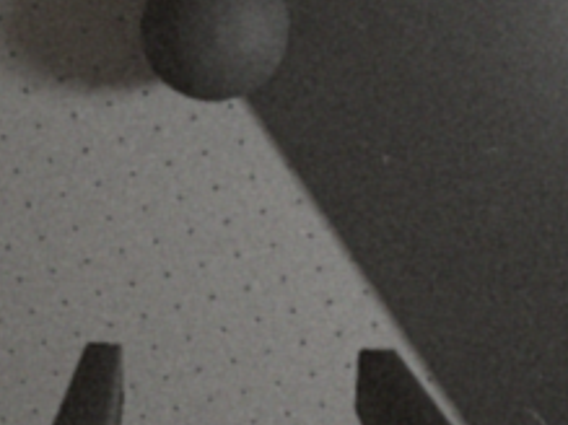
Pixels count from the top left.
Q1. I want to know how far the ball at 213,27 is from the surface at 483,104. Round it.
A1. That's roughly 17 cm.

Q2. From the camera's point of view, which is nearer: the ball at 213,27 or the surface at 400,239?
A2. Going with the ball at 213,27.

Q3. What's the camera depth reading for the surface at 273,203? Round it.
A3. 42 cm, roughly.

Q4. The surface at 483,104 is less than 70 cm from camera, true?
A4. Yes.

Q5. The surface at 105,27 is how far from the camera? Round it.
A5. I'd estimate 38 cm.

